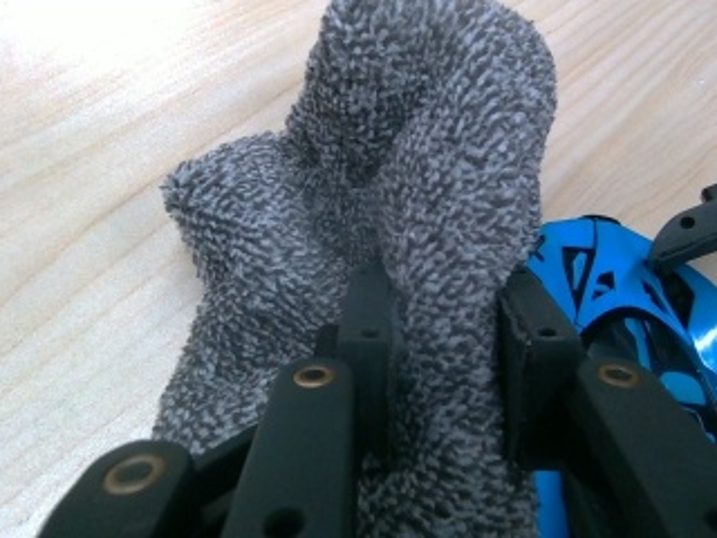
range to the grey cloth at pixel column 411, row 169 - 0.084 m.
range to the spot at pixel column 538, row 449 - 0.070 m.
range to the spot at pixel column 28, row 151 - 0.129 m.
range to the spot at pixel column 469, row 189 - 0.079 m.
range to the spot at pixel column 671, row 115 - 0.177 m.
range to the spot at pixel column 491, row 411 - 0.075 m.
